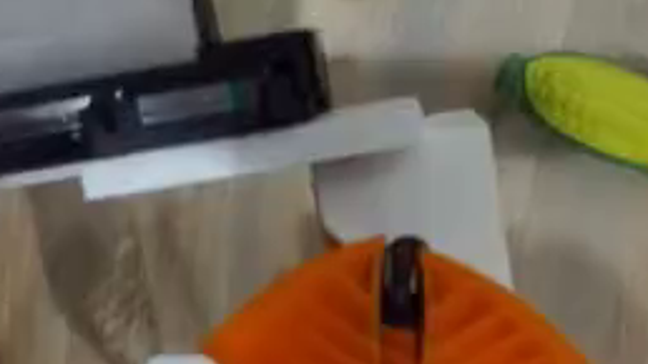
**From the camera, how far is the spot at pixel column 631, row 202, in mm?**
376 mm

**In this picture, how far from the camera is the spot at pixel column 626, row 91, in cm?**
35 cm

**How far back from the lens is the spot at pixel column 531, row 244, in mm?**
381 mm

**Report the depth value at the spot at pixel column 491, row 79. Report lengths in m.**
0.38 m

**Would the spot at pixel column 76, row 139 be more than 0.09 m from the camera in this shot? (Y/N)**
Y

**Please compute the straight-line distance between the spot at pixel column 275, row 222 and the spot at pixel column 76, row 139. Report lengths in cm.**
19 cm

